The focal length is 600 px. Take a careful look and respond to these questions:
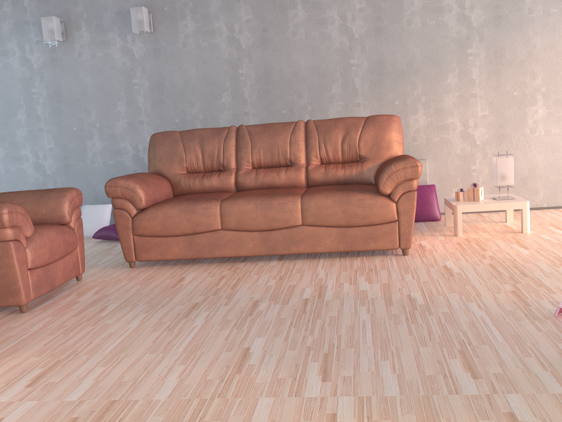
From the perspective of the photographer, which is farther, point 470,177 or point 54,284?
point 470,177

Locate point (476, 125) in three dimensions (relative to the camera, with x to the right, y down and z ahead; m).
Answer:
(1.79, -0.78, 5.53)

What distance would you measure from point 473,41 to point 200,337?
13.2 feet

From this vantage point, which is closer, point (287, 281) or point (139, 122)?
point (287, 281)

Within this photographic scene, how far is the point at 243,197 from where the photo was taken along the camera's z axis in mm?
4186

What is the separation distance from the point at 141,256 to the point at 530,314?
103 inches

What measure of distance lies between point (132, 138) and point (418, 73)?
9.21 feet

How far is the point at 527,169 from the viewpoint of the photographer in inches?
218

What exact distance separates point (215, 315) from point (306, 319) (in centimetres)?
48

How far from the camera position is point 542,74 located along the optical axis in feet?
17.7

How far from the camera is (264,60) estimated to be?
5680 mm

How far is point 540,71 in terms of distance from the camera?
17.7ft

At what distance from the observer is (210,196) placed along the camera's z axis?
4391 mm

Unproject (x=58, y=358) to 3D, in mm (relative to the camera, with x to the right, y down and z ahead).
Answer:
(-952, 630, 2565)

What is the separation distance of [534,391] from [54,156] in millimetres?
5283

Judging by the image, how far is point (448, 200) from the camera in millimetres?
4875

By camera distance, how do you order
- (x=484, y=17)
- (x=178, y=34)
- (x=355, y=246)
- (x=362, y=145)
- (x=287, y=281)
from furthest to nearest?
(x=178, y=34) → (x=484, y=17) → (x=362, y=145) → (x=355, y=246) → (x=287, y=281)

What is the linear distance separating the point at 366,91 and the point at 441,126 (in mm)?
762

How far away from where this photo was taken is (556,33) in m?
5.34

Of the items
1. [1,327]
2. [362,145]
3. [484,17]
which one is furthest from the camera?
[484,17]

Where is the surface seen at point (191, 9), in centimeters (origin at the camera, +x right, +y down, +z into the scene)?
(-84, -190, 569)

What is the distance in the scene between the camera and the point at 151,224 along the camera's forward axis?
13.7 ft

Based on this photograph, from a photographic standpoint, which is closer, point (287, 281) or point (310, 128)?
point (287, 281)
